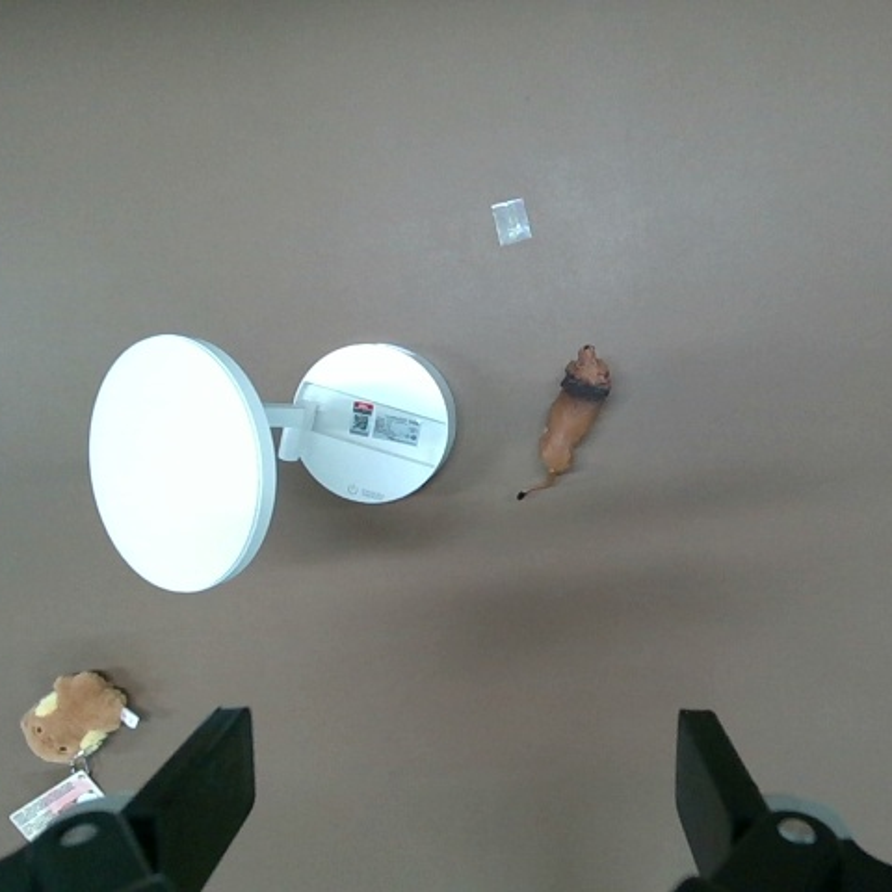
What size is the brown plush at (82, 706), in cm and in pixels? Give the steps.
Actual span ≈ 8.2 cm
Edges: (39, 756), (107, 680)
Apparent span = √((107 - 39)² + (756 - 680)²) = 102 px
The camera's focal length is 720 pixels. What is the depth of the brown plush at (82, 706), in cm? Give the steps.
Distance = focal length × actual span / apparent span = 720 × 8.2 / 102 = 57.9 cm
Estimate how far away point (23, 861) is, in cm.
10.4
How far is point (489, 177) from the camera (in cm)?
52.6
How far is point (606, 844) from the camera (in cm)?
59.9
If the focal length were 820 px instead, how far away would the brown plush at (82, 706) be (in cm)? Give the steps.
Distance = focal length × actual span / apparent span = 820 × 8.2 / 102 = 65.9 cm
